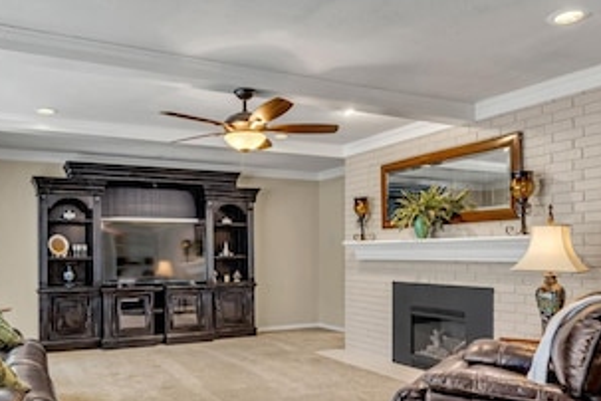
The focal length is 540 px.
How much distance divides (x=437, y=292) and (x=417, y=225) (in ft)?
2.21

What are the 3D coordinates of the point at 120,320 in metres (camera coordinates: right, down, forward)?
(-2.20, 1.46, 6.23)

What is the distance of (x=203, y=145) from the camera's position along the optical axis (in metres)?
6.07

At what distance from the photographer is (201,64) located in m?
3.61

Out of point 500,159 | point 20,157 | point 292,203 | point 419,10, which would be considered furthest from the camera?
point 292,203

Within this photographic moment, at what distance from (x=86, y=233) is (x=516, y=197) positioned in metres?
4.93

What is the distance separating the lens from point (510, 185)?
4528 mm

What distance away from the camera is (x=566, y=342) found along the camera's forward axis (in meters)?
2.47

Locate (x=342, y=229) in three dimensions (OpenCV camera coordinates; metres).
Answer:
(0.58, 0.46, 7.98)

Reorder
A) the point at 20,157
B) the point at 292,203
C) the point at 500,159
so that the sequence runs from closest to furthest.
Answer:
the point at 500,159 < the point at 20,157 < the point at 292,203

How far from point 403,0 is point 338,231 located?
17.4 feet

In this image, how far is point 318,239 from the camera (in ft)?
27.2

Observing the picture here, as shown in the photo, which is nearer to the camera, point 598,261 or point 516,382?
point 516,382

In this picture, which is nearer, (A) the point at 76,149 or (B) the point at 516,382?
(B) the point at 516,382

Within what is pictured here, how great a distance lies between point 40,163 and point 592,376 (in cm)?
609

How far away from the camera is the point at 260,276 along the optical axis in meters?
7.74

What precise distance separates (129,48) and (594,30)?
2.73 m

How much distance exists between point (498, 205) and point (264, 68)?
2.30 m

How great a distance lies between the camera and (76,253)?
645 centimetres

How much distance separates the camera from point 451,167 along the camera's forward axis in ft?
17.1

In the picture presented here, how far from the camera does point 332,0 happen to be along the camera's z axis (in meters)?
2.88

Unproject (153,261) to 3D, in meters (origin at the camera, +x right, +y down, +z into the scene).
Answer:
(-1.92, 0.80, 6.79)
